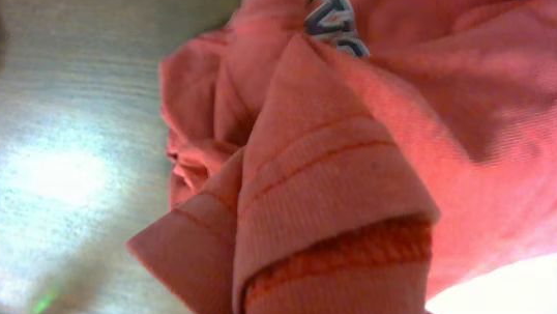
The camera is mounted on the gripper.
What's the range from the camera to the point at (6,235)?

336mm

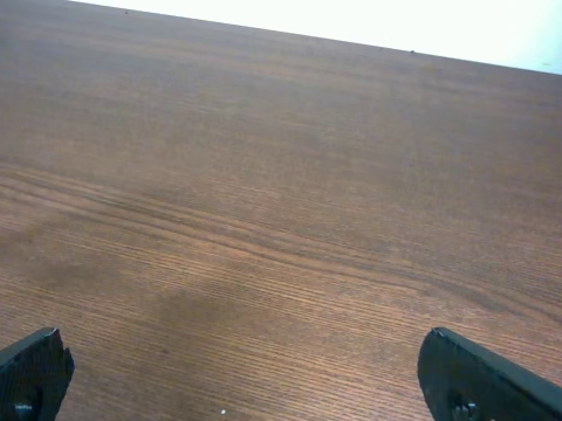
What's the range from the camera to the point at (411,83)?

499mm

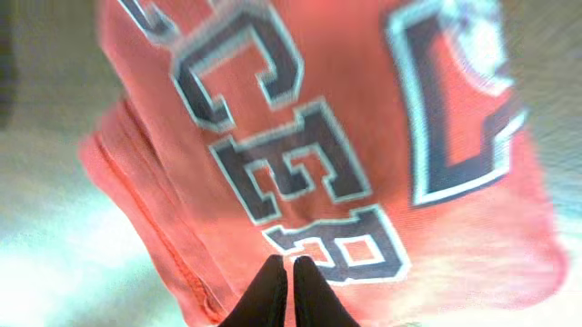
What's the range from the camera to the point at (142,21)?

105mm

